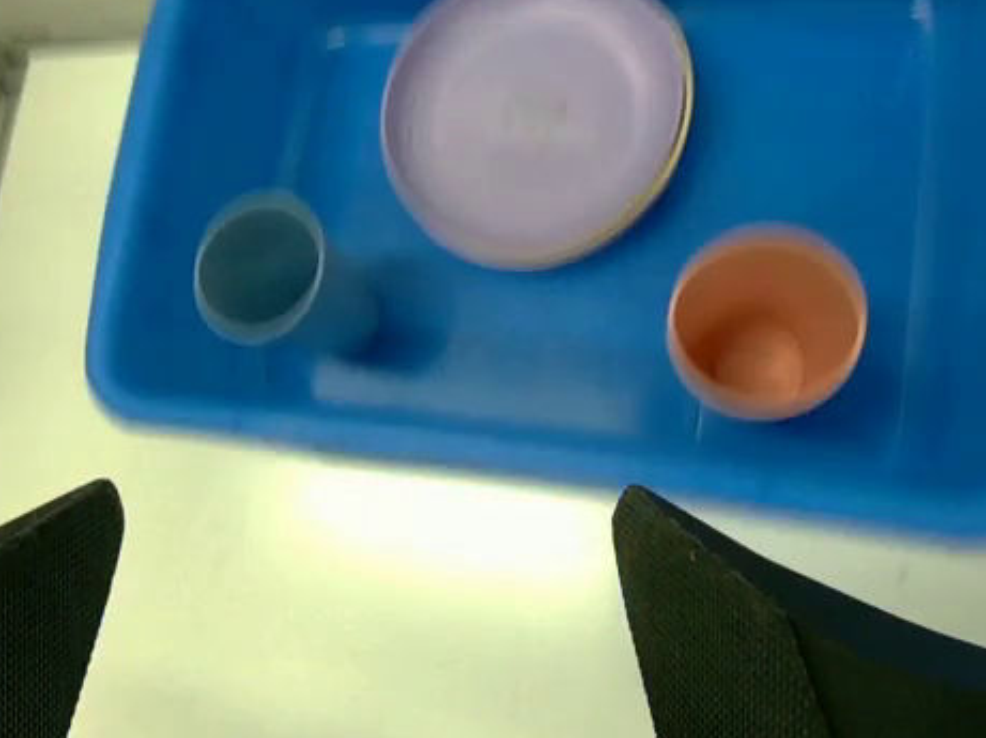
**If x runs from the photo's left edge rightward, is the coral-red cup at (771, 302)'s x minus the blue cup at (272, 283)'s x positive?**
yes

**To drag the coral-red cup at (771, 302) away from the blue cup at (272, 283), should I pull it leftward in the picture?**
no

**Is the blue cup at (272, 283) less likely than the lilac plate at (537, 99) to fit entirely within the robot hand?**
no

